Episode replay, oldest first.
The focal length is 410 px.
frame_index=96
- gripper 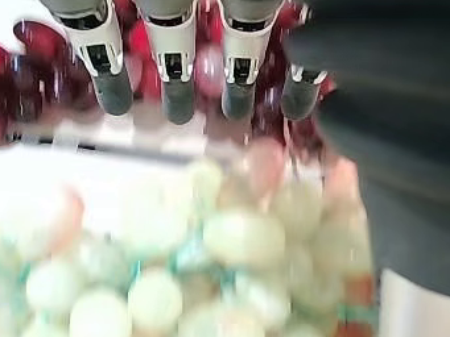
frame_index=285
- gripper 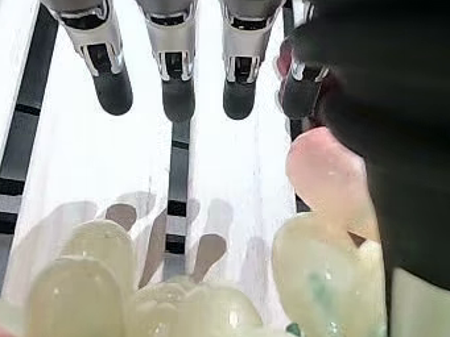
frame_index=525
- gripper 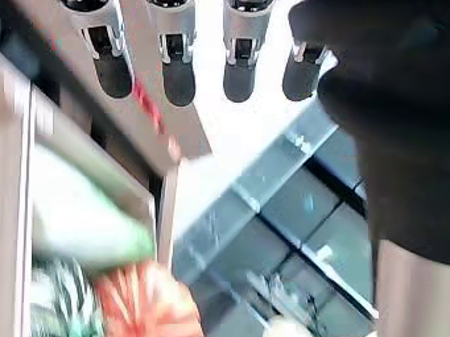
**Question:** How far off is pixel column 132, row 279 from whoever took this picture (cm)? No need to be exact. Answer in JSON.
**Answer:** {"value_cm": 63}

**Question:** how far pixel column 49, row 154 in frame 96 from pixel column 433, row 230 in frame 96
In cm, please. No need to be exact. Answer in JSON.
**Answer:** {"value_cm": 21}

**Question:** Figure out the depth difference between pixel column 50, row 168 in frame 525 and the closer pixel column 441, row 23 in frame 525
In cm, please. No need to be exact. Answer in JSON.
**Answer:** {"value_cm": 40}

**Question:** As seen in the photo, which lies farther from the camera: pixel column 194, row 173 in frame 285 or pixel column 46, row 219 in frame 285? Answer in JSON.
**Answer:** {"value": "pixel column 194, row 173 in frame 285"}

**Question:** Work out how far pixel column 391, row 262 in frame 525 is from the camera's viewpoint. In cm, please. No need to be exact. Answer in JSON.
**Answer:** {"value_cm": 8}

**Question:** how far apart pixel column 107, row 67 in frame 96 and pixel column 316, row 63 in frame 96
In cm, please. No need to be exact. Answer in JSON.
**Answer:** {"value_cm": 9}

